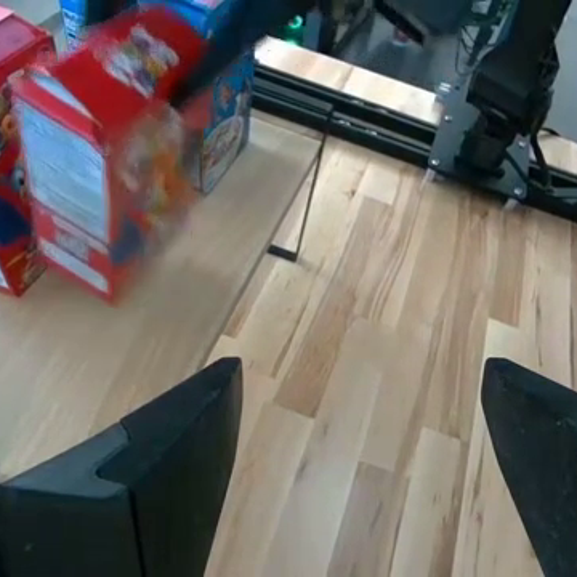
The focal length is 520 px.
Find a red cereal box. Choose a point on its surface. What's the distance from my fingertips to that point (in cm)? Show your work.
Where the fingertips would meet: pixel (370, 383), depth ≈ 11.0 cm
Red cereal box: pixel (106, 137), depth ≈ 17.6 cm
Forward = object depth − fingertip depth = 17.6 − 11.0 = 6.6 cm
Right of the fingertips ≈ -8.4 cm
Down from the fingertips ≈ -7.2 cm
Distance = √(forward² + right² + down²) = √(6.6² + (-8.4)² + (-7.2)²) = 12.9 cm
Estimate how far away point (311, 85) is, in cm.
70.1
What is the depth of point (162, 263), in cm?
31.6
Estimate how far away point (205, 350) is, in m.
0.289
